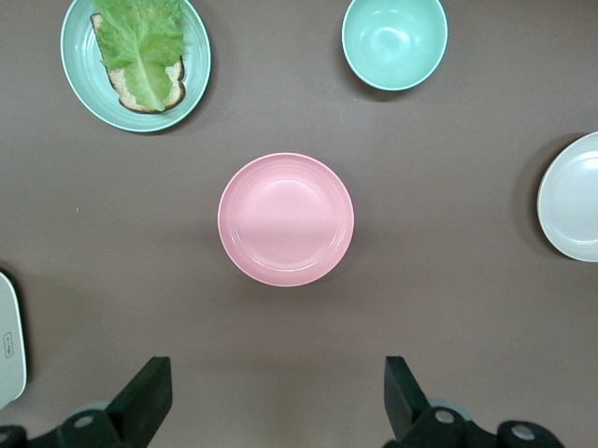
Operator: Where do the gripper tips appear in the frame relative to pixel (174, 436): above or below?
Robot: above
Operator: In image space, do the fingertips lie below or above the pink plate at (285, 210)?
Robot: below
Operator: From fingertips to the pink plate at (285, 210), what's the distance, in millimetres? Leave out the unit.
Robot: 391
